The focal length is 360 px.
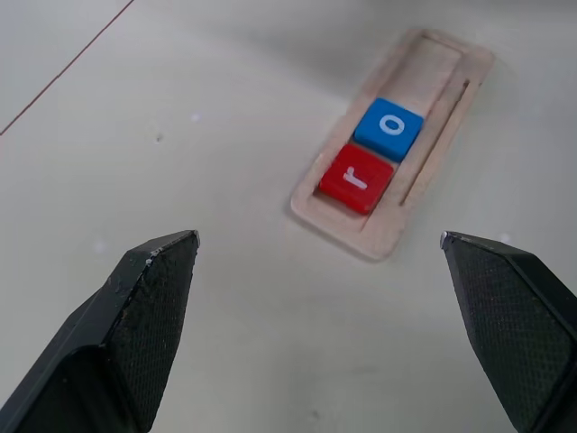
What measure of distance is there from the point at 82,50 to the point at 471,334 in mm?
274

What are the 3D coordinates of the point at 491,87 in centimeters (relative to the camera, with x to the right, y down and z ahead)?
(13.0, -8.3, 22.3)

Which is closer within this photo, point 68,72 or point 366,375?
point 366,375

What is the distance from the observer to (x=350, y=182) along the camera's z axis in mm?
186

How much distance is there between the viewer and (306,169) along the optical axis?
0.655 feet

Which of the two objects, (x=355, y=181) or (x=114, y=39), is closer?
(x=355, y=181)

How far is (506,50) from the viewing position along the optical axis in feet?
0.775

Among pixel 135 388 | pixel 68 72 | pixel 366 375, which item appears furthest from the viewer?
pixel 68 72

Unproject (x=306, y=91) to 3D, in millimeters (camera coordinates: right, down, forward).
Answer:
(12, -78, 221)

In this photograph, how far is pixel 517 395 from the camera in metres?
0.069

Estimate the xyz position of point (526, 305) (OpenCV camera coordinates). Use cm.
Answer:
(4.5, 1.7, 6.7)

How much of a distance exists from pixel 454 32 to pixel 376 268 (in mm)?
180

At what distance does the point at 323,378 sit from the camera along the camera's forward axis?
155 mm

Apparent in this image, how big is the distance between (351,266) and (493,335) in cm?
10.2

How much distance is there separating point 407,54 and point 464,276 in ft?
0.622

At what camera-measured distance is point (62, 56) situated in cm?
23.2

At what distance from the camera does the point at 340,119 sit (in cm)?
21.3

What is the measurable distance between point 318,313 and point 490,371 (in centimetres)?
9.6

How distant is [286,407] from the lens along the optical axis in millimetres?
149

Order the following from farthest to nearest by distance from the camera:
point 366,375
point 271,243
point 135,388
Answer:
point 271,243 → point 366,375 → point 135,388

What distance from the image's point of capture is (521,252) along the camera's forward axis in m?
0.077

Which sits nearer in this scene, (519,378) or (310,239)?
(519,378)

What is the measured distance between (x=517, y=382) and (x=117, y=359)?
75 millimetres
